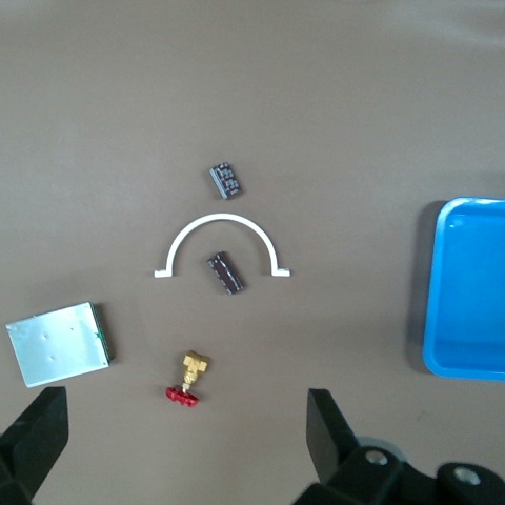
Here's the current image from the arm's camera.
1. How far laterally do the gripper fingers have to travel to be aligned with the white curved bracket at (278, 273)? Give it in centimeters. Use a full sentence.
In the left-right direction, the white curved bracket at (278, 273) is displaced from the claw by 10.5 centimeters right.
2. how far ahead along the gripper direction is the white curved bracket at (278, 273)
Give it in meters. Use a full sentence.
The approach depth from the fingertips to the white curved bracket at (278, 273) is about 0.433 meters.
